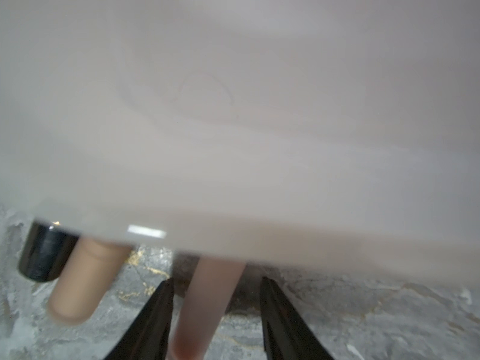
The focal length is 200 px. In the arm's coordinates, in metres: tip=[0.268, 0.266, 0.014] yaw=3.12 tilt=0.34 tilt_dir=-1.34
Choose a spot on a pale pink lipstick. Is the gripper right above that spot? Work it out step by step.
Pale pink lipstick: at (207, 308)
Where the gripper would land: (230, 293)
Error right in the image ≈ -0.009 m
Error up in the image ≈ 0.001 m
Image right, in the arm's axes = (cos(yaw), sin(yaw)) = (cos(3.12), sin(3.12)) = (-1.000, 0.022)
Image up, in the arm's axes = (-sin(yaw), cos(yaw)) = (-0.022, -1.000)
Move = error right * image right + error up * image up = -0.009 * (-1.000, 0.022) + 0.001 * (-0.022, -1.000) = (0.009, -0.001) m
Goal = tip + move = (0.268, 0.266) + (0.009, -0.001) = (0.277, 0.265) m
Distance to move = sqrt(0.009^2 + (-0.001)^2) = 0.009 m
Lined up (within 0.02 m)? 0.009 < 0.02, so yes
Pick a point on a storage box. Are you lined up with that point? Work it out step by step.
Storage box: at (223, 124)
Where the gripper would land: (230, 293)
Error right in the image ≈ -0.005 m
Error up in the image ≈ 0.072 m
Image right, in the arm's axes = (cos(yaw), sin(yaw)) = (cos(3.12), sin(3.12)) = (-1.000, 0.022)
Image up, in the arm's axes = (-sin(yaw), cos(yaw)) = (-0.022, -1.000)
Move = error right * image right + error up * image up = -0.005 * (-1.000, 0.022) + 0.072 * (-0.022, -1.000) = (0.003, -0.072) m
Goal = tip + move = (0.268, 0.266) + (0.003, -0.072) = (0.271, 0.194) m
Distance to move = sqrt(0.003^2 + (-0.072)^2) = 0.072 m
Lined up (within 0.02 m)? 0.072 >= 0.02, so no
